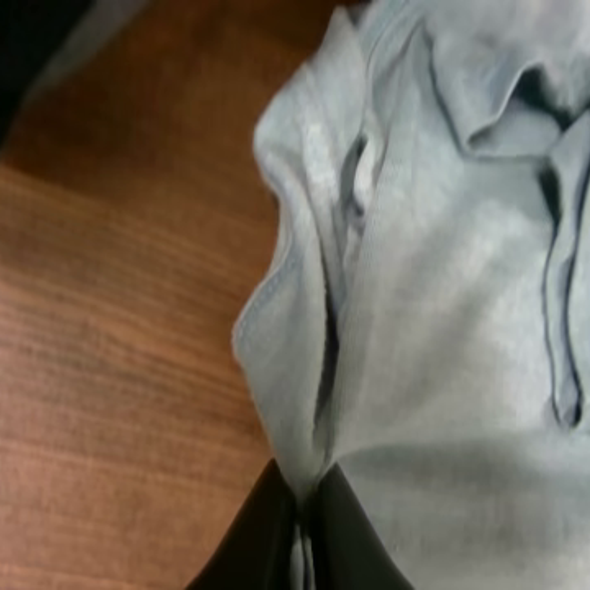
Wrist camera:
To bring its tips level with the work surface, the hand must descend 0.057 m.
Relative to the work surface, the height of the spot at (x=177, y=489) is 0.000 m.
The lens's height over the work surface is 0.147 m.
